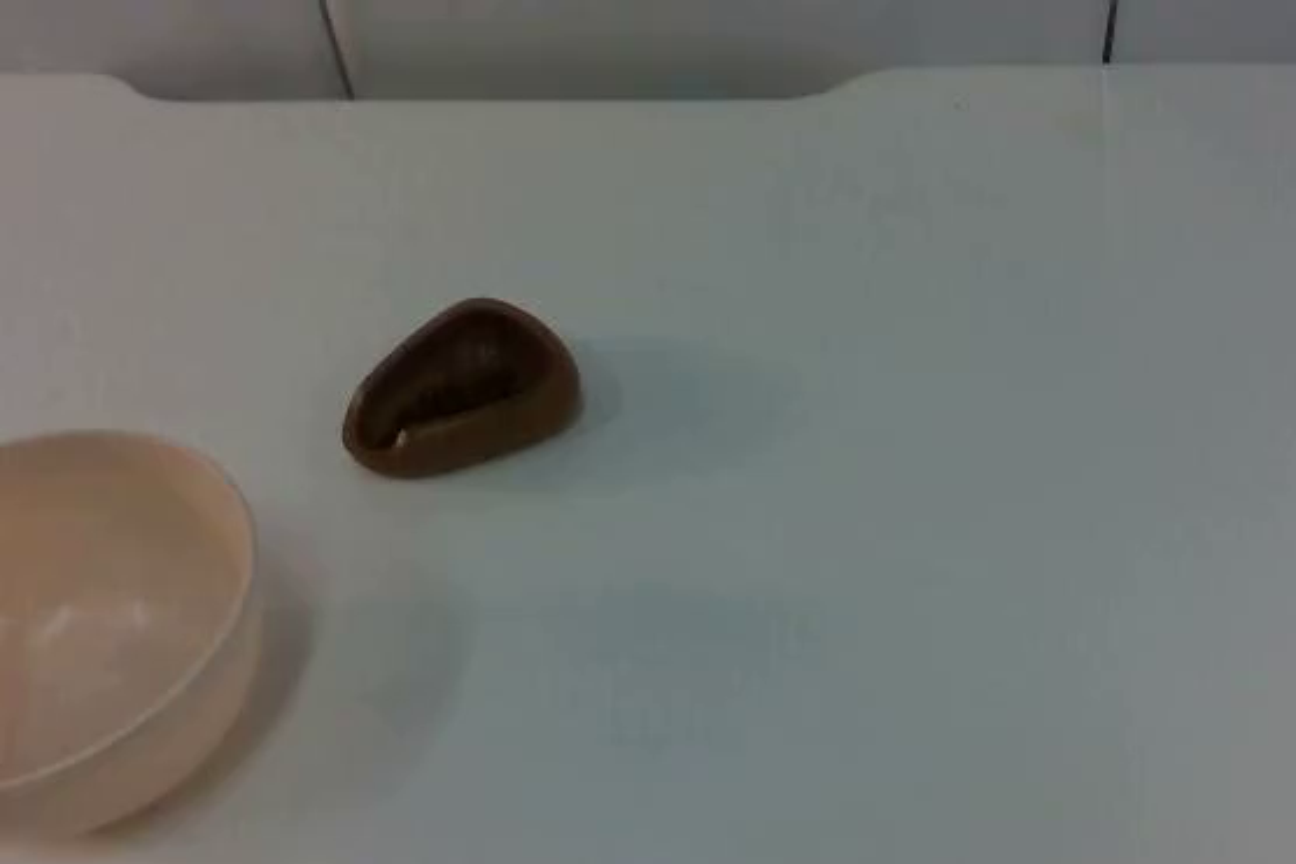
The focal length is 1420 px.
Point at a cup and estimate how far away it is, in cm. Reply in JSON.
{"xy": [462, 387], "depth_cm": 55.6}
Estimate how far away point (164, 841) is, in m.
0.455
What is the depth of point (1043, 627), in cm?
49.2
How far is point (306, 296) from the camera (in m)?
0.636
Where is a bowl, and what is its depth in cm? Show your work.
Location: (106, 625)
Edges: (132, 434), (132, 816)
Size in the image = 816 − 434 = 382 px
Real size ≈ 13.0 cm
Distance = focal length × real size / size in the image = 1420 × 13.0 / 382 = 48.3 cm
